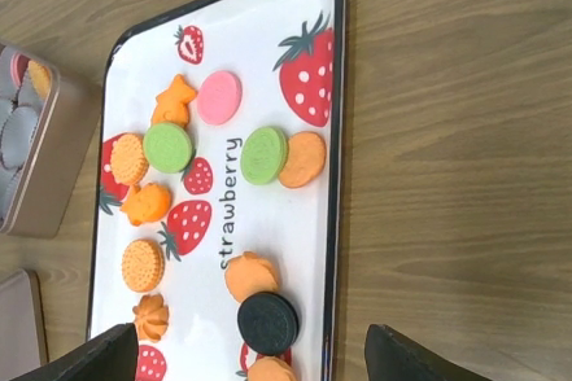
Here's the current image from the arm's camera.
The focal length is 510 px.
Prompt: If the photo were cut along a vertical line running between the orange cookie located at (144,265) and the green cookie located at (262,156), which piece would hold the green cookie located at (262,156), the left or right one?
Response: Right.

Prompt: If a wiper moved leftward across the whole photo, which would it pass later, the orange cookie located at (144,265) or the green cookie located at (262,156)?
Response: The orange cookie.

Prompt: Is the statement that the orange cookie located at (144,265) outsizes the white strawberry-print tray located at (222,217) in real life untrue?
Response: Yes.

